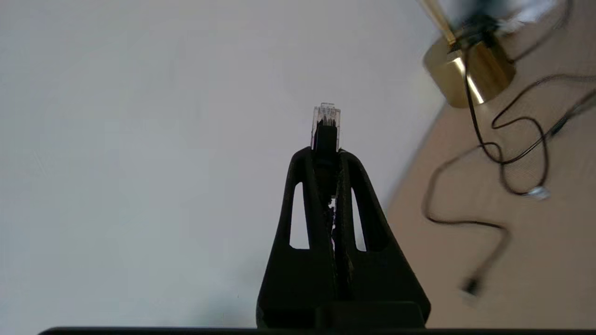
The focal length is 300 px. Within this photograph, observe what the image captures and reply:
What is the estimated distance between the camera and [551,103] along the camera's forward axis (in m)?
0.45

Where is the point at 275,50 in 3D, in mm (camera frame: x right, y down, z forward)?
(-34, -181, 453)

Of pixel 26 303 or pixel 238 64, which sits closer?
pixel 26 303

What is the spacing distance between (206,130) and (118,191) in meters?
0.13

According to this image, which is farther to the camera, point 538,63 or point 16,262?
point 538,63

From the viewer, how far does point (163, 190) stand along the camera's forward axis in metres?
0.38

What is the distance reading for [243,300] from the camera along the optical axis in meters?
0.42

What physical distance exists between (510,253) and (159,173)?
1.416ft

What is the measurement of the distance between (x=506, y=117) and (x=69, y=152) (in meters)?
0.62

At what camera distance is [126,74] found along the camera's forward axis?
0.36 metres

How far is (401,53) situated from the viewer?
0.57 metres

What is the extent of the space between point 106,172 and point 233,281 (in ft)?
0.70

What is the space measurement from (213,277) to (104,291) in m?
0.12

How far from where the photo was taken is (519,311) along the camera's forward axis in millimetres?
302

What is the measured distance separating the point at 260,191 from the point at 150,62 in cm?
21.9

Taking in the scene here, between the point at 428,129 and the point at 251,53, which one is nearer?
the point at 251,53

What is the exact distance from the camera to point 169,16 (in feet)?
1.26

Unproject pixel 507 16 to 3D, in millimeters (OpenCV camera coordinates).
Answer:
(466, -342, 665)

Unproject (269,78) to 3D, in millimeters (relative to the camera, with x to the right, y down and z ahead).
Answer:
(-42, -137, 448)

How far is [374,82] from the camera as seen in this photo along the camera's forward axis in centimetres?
54.1

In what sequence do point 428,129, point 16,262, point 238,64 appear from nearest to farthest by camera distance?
1. point 16,262
2. point 238,64
3. point 428,129

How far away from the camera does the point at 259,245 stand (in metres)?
0.44

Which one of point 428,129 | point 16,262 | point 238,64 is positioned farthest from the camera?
point 428,129
